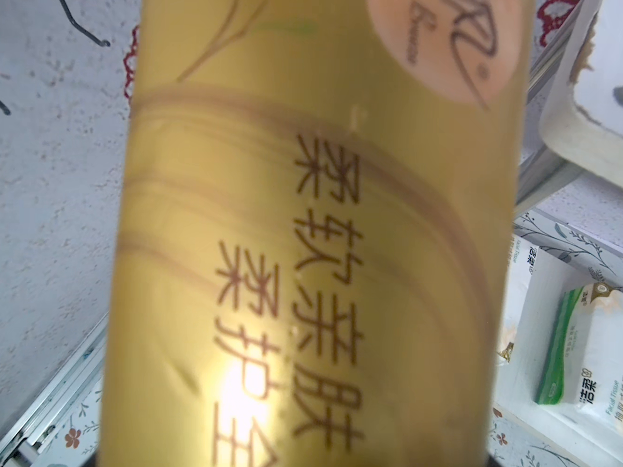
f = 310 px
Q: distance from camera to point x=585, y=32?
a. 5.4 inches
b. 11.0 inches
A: a
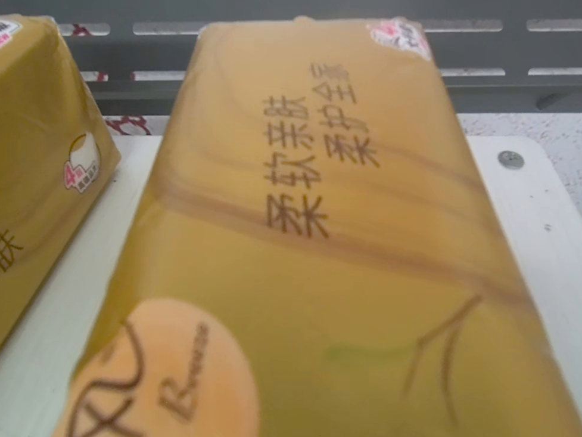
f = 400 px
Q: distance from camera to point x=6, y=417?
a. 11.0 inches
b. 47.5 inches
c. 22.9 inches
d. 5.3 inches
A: d
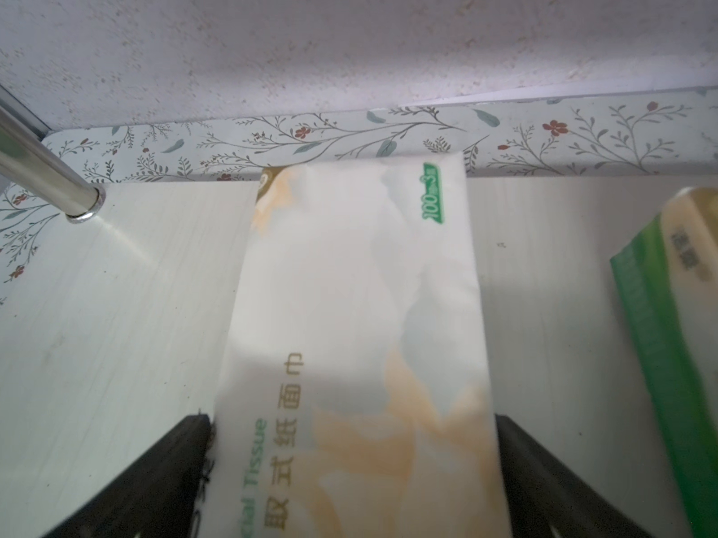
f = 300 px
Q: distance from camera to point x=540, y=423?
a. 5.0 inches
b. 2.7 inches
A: a
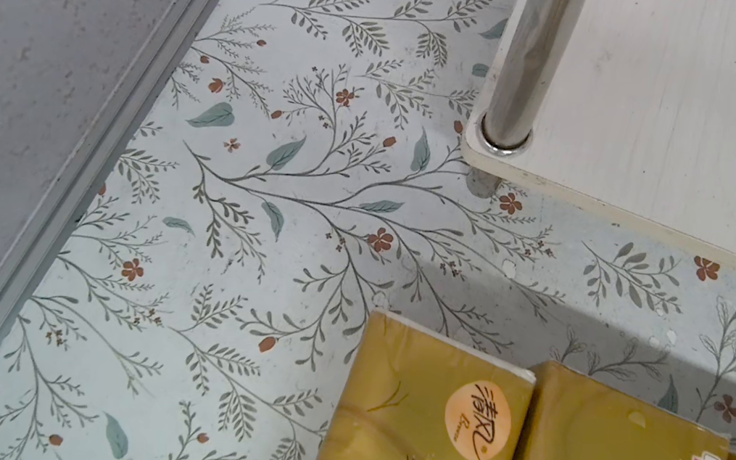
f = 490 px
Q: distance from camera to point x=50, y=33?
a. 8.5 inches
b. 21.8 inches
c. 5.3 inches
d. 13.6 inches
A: d
